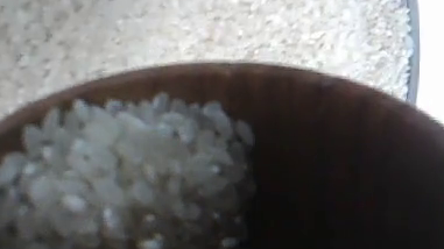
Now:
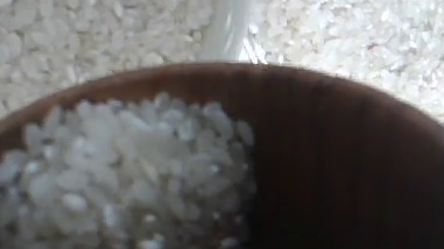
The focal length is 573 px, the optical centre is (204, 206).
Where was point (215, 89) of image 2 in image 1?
moved
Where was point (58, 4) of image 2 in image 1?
out of view
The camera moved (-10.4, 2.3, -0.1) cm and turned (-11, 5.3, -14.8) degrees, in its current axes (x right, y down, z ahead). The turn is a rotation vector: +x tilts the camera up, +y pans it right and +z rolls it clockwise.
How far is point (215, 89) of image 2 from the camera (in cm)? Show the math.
In image 1: it moved, so can't triangulate
Depth ≈ 10.4 cm
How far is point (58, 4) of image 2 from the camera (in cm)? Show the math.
In image 1: out of view, so can't triangulate
Depth ≈ 13.3 cm
